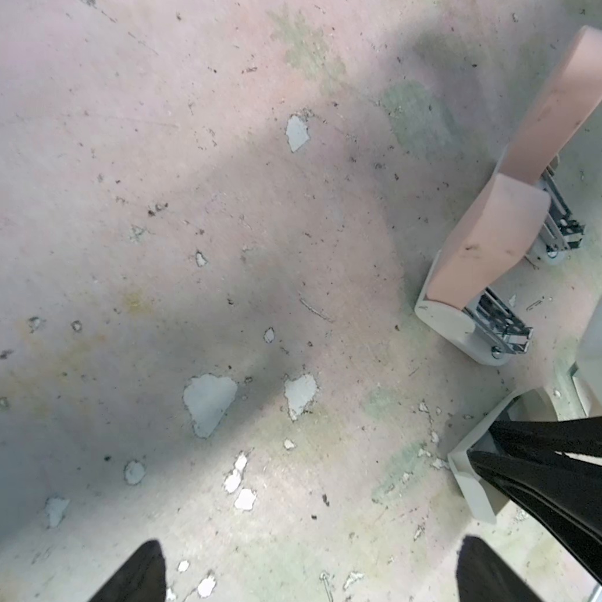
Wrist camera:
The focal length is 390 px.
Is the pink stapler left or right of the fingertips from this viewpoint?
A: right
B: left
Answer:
A
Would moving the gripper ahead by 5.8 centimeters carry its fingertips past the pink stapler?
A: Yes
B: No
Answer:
A
